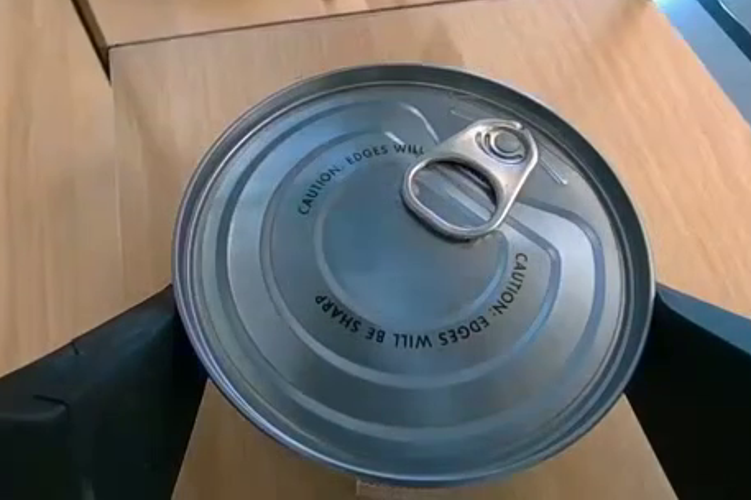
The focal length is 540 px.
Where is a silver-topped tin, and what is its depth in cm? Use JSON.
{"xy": [413, 270], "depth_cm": 8.2}
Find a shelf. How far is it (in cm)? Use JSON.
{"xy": [552, 56], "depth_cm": 18.4}
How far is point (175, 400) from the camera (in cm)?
8.5
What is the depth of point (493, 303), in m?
0.08
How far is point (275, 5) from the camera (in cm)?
24.9
